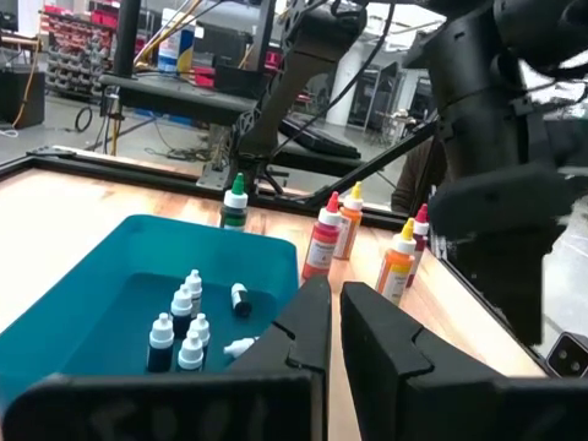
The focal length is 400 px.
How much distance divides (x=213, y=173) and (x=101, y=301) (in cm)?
75.7

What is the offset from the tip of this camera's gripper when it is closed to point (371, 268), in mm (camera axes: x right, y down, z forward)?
(135, 71, 640)

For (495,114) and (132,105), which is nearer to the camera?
(495,114)

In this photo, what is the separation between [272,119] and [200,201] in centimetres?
31.6

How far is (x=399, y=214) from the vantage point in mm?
1050

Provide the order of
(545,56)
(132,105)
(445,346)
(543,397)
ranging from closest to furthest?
(543,397) → (445,346) → (545,56) → (132,105)

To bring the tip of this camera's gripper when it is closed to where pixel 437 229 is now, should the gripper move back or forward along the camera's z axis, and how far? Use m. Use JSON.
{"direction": "forward", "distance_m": 0.077}

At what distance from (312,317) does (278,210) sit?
94.0cm

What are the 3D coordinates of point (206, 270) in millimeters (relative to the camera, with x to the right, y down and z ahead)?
(-126, 71, 574)

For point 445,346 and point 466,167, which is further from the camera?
point 466,167

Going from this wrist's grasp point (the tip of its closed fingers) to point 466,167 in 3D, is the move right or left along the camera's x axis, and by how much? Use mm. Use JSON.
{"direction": "right", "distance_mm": 93}

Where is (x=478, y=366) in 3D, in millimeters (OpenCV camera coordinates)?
(28, 23, 60)

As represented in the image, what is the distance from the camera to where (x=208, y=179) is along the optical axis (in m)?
1.081

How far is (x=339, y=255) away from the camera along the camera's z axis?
74.1 centimetres

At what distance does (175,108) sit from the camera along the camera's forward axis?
1776mm

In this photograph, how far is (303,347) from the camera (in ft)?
0.213

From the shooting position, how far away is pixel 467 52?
9.14 inches

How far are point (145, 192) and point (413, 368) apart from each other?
0.892 metres

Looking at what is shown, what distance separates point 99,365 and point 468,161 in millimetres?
355

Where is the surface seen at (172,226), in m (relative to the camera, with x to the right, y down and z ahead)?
(-0.170, 0.008, 0.558)

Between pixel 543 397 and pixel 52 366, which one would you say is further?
pixel 52 366

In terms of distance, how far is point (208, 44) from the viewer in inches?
112.44

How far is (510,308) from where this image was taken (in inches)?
8.86

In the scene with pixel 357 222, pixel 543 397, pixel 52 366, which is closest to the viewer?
pixel 543 397

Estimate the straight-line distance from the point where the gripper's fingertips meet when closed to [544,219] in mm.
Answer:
114

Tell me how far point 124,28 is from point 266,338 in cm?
185.0

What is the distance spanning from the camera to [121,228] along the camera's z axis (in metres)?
0.510
